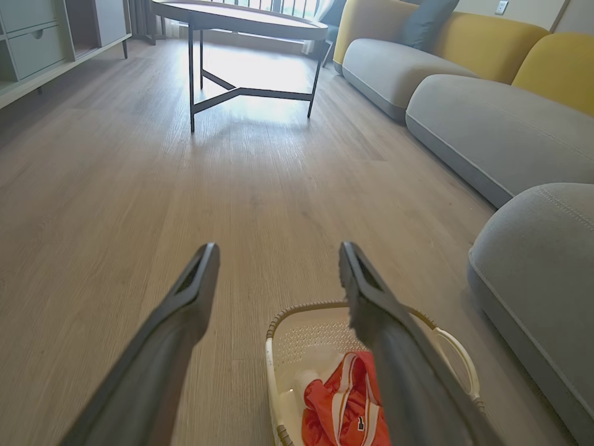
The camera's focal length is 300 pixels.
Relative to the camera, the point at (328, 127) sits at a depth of 166 centimetres.
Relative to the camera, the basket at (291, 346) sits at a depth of 53 centimetres.
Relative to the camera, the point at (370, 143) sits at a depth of 157 centimetres.
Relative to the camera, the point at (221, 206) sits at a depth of 95 centimetres.
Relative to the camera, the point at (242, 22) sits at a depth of 112 centimetres.
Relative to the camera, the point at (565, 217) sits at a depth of 55 centimetres.
